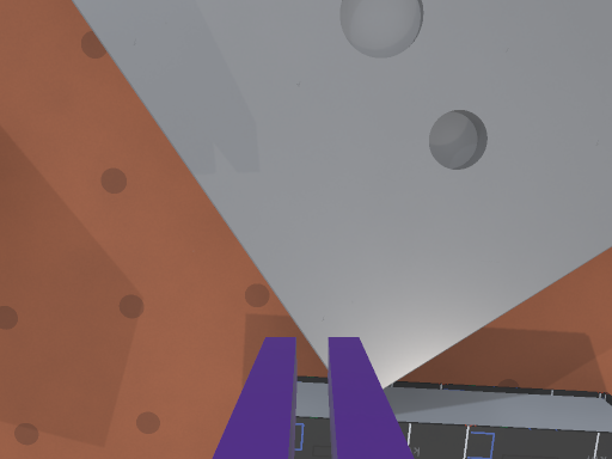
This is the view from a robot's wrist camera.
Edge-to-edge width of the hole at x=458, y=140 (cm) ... 1.7
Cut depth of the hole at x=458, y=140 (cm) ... 0.8
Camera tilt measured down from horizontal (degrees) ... 81
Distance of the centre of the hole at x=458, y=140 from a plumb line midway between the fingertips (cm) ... 6.4
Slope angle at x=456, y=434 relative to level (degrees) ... 0
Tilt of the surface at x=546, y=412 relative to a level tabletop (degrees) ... 90
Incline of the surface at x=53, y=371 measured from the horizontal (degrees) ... 0
